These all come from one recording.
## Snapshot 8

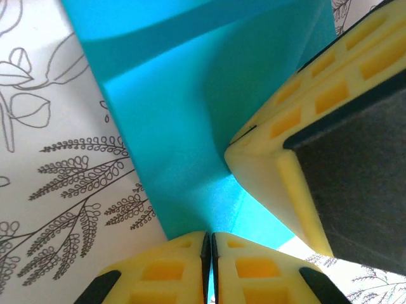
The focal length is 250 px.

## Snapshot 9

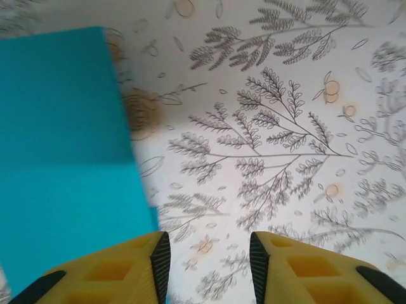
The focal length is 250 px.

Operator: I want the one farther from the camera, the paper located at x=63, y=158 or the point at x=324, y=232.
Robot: the point at x=324, y=232
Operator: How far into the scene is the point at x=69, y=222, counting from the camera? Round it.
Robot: approximately 6 inches
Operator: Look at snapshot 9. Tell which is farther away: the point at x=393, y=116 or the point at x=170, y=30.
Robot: the point at x=393, y=116
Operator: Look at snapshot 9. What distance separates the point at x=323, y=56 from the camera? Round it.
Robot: approximately 6 inches
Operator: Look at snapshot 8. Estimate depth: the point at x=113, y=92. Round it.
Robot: approximately 3 inches
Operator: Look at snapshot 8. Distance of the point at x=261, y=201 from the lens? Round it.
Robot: approximately 3 inches
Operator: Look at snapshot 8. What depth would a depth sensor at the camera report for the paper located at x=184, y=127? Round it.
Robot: approximately 3 inches
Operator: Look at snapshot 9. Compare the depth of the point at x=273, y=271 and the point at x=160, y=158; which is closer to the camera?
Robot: the point at x=273, y=271
